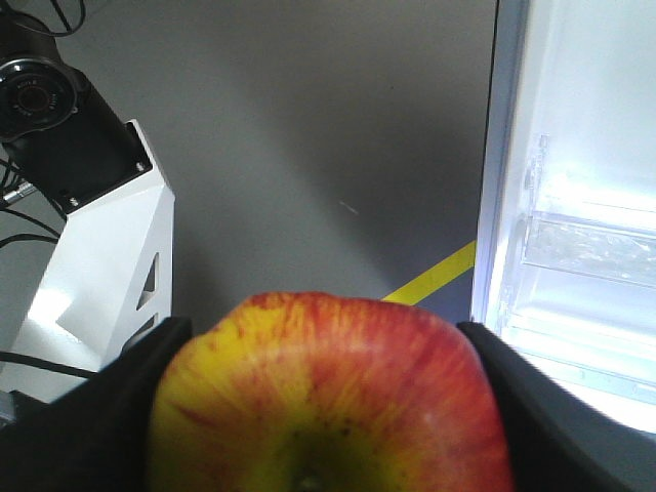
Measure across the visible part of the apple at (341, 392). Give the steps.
Real size ~ 5.7 cm
Edges: (157, 392), (491, 392)
Apparent size = 491 - 157 = 334 px
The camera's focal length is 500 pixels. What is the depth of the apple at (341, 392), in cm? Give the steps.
Depth = focal length * real size / apparent size = 500 * 5.7 / 334 = 8.5 cm
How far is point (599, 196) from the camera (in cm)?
47.0
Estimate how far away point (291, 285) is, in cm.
124.9
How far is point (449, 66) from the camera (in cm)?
161.3
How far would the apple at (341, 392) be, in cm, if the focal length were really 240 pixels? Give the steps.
Depth = focal length * real size / apparent size = 240 * 5.7 / 334 = 4.1 cm
